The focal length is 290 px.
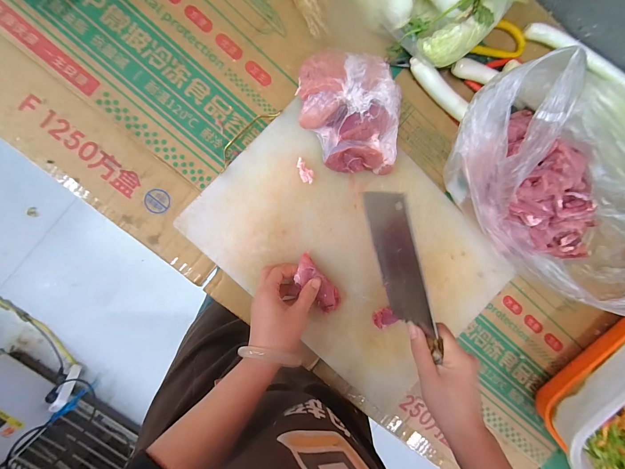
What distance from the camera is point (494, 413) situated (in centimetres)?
49.9

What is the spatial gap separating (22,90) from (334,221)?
449 millimetres

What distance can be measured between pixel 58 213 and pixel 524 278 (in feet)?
5.035

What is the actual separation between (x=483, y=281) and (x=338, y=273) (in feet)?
0.775

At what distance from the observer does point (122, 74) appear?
39.7 cm

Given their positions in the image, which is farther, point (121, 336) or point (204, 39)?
point (121, 336)

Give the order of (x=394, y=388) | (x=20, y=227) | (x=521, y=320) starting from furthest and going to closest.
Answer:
1. (x=20, y=227)
2. (x=521, y=320)
3. (x=394, y=388)

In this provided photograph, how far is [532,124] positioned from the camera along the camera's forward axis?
324mm

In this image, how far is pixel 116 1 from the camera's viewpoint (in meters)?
0.391

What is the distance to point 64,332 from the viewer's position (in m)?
1.139

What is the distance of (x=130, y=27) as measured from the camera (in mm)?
394

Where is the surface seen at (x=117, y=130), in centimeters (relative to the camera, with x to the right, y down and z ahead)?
(-26.8, -14.3, 39.8)

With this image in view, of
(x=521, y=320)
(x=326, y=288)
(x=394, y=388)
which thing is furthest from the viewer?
(x=521, y=320)

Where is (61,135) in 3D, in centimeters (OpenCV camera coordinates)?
(-33.7, -13.3, 38.9)

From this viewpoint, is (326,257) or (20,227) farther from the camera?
(20,227)

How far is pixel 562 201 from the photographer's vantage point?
385mm

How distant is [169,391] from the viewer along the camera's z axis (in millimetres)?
429

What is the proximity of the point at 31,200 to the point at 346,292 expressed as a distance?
1382 mm

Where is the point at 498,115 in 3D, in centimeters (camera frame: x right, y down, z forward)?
(22.4, -14.3, 34.9)

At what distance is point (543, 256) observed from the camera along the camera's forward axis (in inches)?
16.85

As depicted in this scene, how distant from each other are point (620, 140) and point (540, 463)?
1.746ft

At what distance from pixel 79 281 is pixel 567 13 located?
5.224ft

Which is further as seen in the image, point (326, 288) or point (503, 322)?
point (503, 322)
